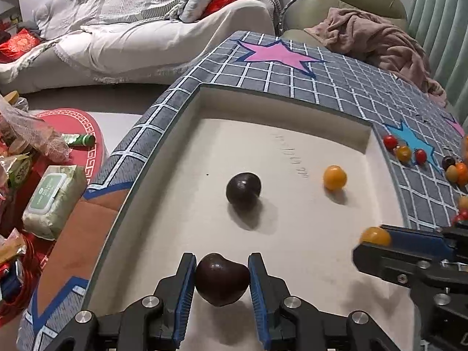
**Measured side to side, is the dark fruit near (222,280) larger than 2 inches? True or false?**
False

**distance the pink blanket near (356,34) and the dark fruit near (222,280)
Answer in inches. Say it as you would aloud.**
Forty-one inches

